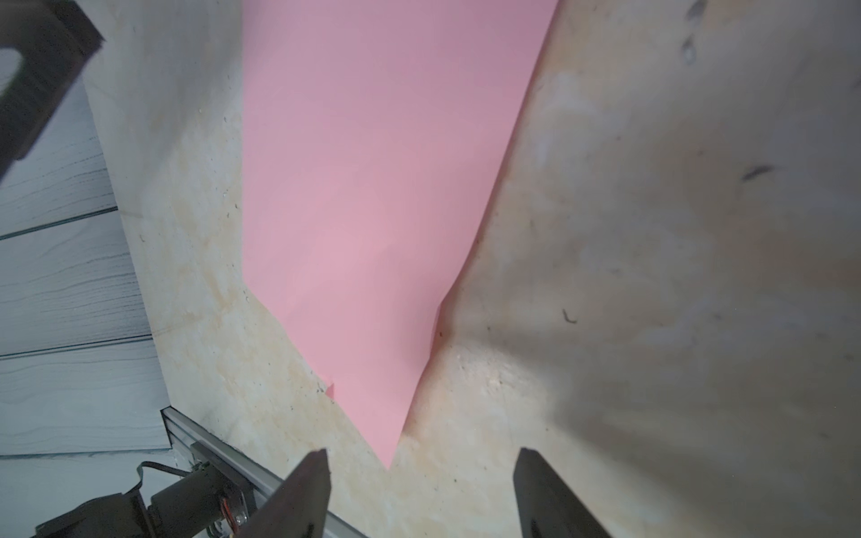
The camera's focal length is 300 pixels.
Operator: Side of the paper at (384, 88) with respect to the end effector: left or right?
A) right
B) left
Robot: B) left
